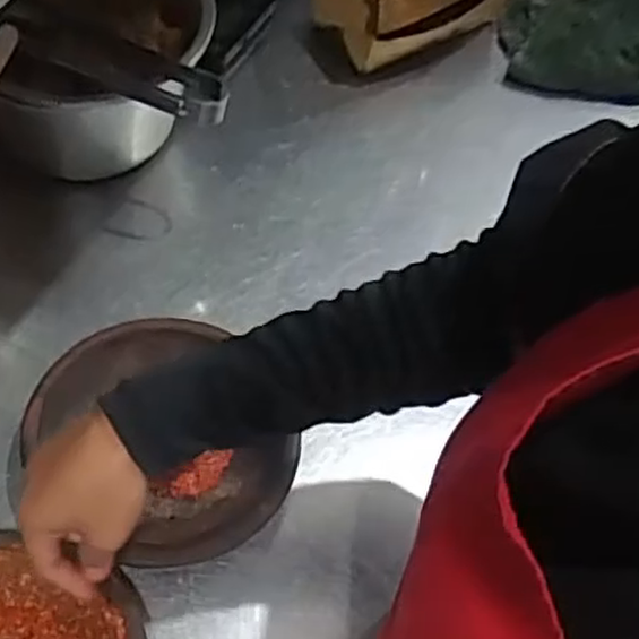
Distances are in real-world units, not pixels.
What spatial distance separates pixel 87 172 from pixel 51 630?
16.86 inches

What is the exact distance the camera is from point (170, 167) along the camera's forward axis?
765 mm

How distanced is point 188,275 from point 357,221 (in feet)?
0.53

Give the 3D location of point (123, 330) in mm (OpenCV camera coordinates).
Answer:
(-151, 8, 612)

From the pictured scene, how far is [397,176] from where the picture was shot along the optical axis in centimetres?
79.5

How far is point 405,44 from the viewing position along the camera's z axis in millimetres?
833

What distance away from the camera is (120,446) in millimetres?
392

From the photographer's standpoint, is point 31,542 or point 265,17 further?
point 265,17

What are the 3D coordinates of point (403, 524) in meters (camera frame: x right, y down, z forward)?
(0.060, 0.150, 0.592)

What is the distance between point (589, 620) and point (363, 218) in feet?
1.85

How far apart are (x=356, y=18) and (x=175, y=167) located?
0.702 ft

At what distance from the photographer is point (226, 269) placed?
711 mm

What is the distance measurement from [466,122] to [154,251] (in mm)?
324

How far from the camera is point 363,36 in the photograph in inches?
32.49

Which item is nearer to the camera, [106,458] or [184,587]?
[106,458]

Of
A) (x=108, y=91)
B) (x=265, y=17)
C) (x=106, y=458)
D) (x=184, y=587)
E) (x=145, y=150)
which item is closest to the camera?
(x=106, y=458)

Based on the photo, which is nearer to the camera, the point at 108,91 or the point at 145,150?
the point at 108,91

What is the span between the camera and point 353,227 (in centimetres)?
75.7

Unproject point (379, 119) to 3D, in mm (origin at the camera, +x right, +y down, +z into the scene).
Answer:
(48, -182, 836)

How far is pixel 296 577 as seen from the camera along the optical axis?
56.5 cm

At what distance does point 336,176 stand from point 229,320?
0.613ft

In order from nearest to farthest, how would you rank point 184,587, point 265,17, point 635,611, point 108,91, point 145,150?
1. point 635,611
2. point 184,587
3. point 108,91
4. point 145,150
5. point 265,17

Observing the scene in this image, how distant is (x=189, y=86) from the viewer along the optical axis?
670 millimetres
